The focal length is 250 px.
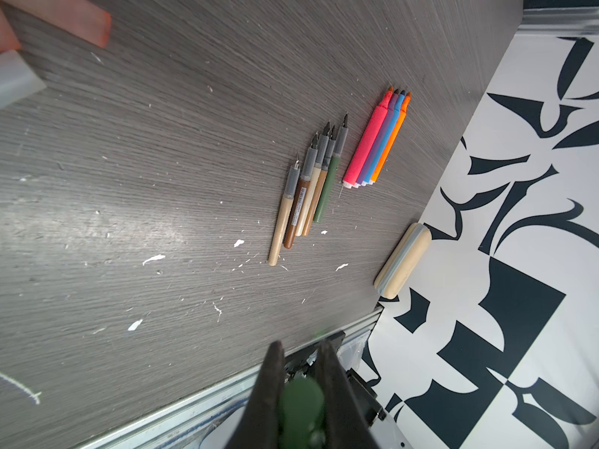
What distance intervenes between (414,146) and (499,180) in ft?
1.011

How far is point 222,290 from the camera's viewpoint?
26.7 cm

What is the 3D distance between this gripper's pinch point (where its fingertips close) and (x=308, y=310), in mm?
341

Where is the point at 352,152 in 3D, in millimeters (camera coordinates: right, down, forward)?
(67, -86, 314)

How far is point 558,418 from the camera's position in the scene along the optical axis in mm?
512

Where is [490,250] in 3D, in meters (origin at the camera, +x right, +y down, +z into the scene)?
(0.445, 0.055, 0.588)

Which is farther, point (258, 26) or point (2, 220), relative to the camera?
point (258, 26)

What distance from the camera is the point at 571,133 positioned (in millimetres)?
511

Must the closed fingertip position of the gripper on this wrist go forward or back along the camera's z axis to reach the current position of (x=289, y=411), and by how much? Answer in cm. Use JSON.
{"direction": "back", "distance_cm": 2.8}

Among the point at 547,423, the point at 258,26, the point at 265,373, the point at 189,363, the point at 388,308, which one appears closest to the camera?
the point at 265,373

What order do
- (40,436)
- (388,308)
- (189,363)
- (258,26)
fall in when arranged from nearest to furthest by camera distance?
1. (258,26)
2. (40,436)
3. (189,363)
4. (388,308)

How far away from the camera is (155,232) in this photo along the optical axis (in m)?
0.190

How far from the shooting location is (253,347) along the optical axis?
0.357 meters

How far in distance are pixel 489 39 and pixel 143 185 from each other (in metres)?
0.609

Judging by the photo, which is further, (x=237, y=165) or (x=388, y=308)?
(x=388, y=308)

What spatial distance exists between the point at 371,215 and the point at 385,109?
178 mm

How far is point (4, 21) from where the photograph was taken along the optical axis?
100 mm

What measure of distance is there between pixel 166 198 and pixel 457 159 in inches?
27.23

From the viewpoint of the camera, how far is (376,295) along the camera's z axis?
656 mm

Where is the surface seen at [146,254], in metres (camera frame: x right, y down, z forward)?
(-0.117, 0.021, 0.193)

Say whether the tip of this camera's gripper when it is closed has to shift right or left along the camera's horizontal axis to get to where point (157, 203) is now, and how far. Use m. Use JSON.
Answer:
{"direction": "left", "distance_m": 0.102}

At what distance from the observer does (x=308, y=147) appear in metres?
0.260

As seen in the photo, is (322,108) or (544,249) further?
(544,249)

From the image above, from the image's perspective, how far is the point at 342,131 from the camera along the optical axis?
0.273m

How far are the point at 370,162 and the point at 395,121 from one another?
0.194 ft

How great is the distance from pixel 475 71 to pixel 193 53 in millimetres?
540

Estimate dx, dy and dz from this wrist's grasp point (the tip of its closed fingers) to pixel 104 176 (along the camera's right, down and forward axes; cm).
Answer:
(-11.9, -7.5, 5.7)
